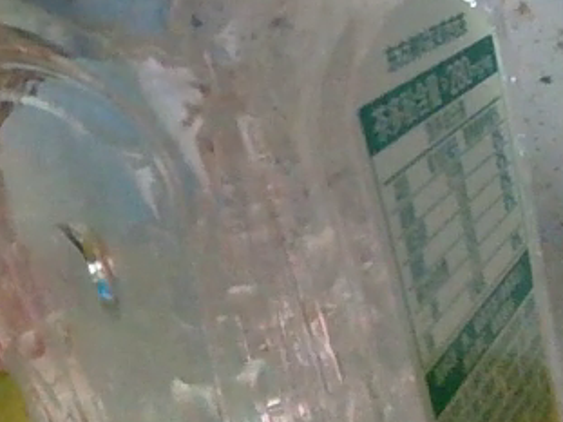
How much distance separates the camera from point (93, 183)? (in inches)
2.9
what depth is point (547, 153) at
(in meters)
0.107
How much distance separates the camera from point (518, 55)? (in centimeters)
10.3
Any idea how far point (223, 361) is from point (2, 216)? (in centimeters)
2.9
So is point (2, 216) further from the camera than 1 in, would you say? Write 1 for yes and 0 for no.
1
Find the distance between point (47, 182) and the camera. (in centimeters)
7.5
